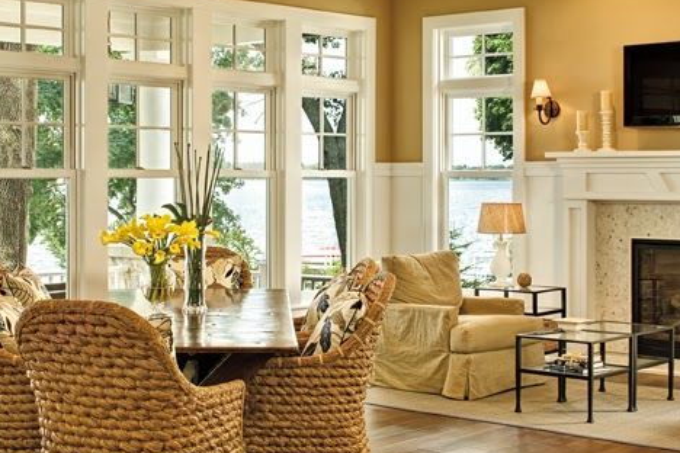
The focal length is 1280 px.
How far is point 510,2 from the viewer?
9261 mm

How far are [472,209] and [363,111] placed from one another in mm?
1114

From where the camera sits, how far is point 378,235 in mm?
9803

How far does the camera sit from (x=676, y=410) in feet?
23.3

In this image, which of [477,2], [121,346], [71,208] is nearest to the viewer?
[121,346]

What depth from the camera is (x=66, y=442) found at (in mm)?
3977

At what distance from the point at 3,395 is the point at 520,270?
17.2 feet

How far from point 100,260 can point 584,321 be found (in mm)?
3167

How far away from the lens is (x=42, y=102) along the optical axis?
305 inches

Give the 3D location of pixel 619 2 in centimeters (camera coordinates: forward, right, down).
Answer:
(876, 190, -153)

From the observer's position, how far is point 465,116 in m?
9.67

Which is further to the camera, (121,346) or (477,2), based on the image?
(477,2)

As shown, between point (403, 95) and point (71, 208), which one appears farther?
point (403, 95)

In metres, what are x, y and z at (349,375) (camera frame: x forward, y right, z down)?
(4.90, 0.04, 0.57)

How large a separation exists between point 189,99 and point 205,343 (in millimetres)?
4303

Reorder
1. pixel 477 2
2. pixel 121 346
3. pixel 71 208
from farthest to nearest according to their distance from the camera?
1. pixel 477 2
2. pixel 71 208
3. pixel 121 346

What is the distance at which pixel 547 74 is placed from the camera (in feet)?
29.9

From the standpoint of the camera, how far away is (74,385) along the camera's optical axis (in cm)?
391

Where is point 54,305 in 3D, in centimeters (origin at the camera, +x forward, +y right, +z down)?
(382, -86, 24)

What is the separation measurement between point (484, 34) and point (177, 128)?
255 centimetres

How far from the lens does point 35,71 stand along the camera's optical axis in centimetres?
767

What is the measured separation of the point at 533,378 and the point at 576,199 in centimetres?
149
